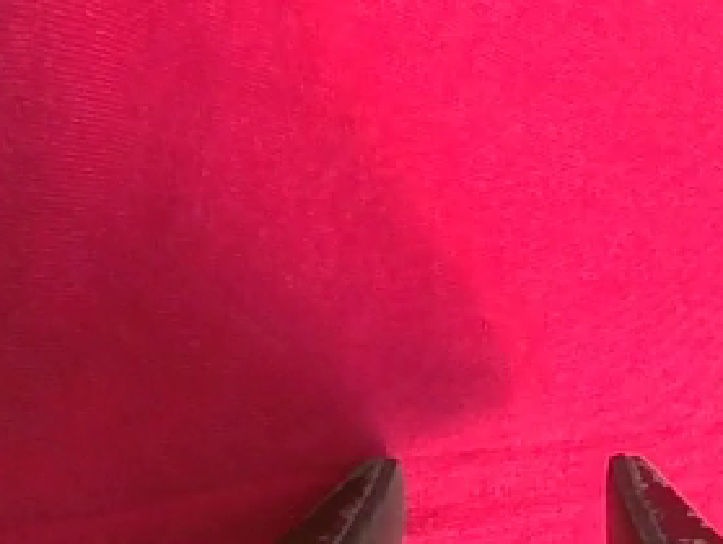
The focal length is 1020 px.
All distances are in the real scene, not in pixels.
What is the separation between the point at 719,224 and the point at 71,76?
0.374 feet

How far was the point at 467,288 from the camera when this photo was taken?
5.99 inches

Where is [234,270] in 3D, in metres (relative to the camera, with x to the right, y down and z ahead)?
(-0.016, 0.000, 0.132)

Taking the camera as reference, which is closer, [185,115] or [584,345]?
[185,115]

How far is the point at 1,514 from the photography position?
0.125m

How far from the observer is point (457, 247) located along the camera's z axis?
0.149 m

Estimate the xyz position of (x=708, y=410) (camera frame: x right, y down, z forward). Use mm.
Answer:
(68, 27, 191)

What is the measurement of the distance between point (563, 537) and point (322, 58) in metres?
0.098

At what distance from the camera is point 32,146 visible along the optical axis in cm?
11.5

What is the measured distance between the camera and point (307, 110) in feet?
0.432

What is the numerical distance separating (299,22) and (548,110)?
4.3 centimetres

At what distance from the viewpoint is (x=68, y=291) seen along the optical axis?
0.122 metres

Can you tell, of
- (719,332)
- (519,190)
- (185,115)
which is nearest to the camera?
(185,115)

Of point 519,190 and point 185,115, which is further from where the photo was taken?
point 519,190

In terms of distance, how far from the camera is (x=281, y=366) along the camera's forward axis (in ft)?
0.458

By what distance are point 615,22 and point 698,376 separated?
0.071 metres

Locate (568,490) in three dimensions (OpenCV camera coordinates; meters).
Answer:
(0.037, 0.039, 0.177)

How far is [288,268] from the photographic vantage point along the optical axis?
136 millimetres

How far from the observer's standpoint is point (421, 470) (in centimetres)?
15.8

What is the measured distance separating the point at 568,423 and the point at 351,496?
59 millimetres

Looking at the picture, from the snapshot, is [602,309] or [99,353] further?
[602,309]

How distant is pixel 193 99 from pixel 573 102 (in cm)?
6.0

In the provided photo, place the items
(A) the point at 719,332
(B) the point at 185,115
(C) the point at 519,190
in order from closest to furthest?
(B) the point at 185,115
(C) the point at 519,190
(A) the point at 719,332
